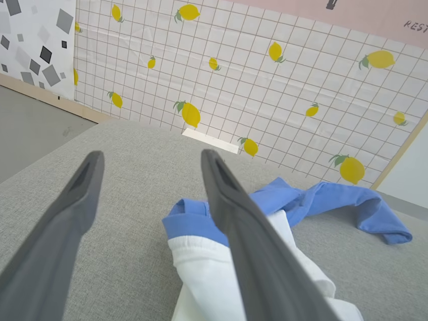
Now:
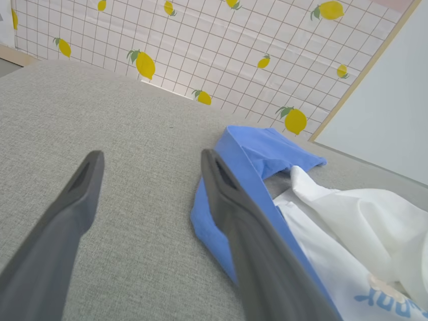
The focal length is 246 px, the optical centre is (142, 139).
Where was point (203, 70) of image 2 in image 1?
[249, 118]
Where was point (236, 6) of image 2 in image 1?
[280, 59]
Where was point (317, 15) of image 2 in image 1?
[365, 64]
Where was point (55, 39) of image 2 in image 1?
[109, 93]
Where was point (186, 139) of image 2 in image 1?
hidden
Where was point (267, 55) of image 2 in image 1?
[316, 104]
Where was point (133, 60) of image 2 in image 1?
[179, 110]
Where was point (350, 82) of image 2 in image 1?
[410, 129]
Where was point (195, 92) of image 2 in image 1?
[240, 139]
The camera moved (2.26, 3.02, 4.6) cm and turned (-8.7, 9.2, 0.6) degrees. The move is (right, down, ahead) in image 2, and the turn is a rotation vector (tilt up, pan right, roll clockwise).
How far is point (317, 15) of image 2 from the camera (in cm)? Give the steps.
Match in image 1: (365, 64)
Lens distortion: too large to triangulate
Depth: about 70.3 cm
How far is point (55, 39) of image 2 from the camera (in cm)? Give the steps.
Match in image 1: (109, 93)
Lens distortion: small
Without the rotation = (109, 93) rotated by (8.7, -9.2, -0.6) degrees = (64, 51)
Disparity in y = 51 - 39 = 12 px
Pixels from centre = 51 - 139 = -88 px
Depth = (focal length * move down - pixels from centre * move ahead) / disparity = (246 * 3.02 - (-88) * 4.6) / 12 = (742.92 - (-404.8)) / 12 = 1147.72 / 12 = 95.6 cm
